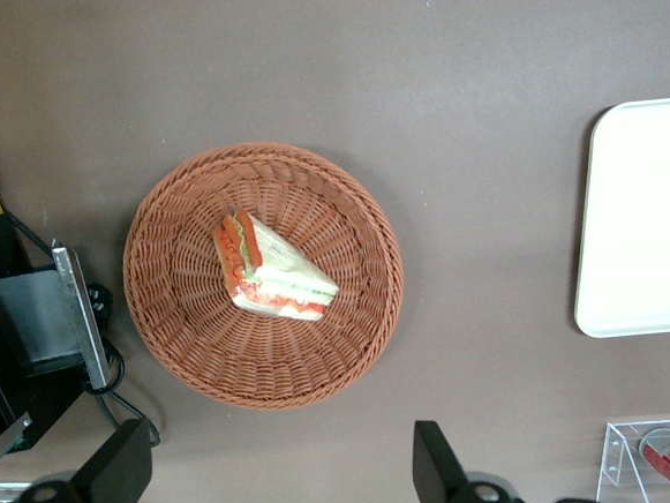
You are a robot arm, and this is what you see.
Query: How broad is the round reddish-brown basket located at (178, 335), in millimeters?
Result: about 292 mm
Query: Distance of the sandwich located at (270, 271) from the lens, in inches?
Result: about 15.4 in
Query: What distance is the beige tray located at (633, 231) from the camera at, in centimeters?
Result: about 50.7 cm
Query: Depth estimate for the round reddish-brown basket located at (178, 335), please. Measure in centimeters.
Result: about 51.6 cm
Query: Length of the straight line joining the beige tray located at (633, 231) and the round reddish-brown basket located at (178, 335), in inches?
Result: about 21.1 in
